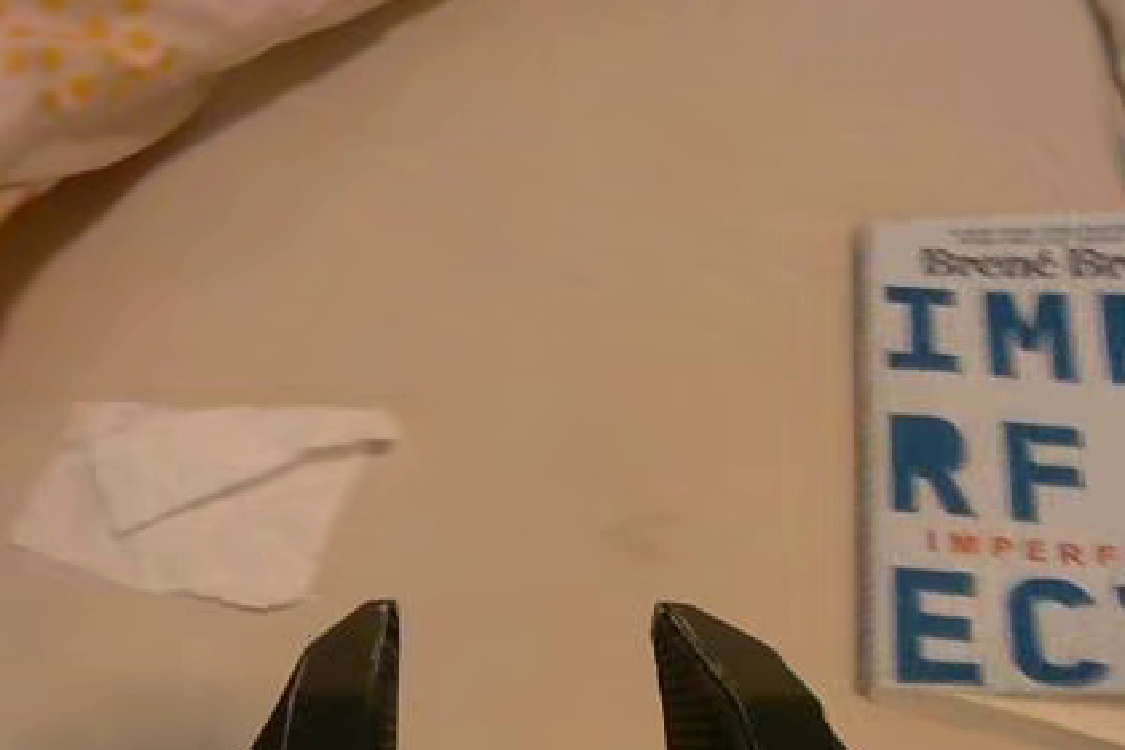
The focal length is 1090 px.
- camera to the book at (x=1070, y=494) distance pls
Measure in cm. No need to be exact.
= 34
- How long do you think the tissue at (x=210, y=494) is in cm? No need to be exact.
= 10
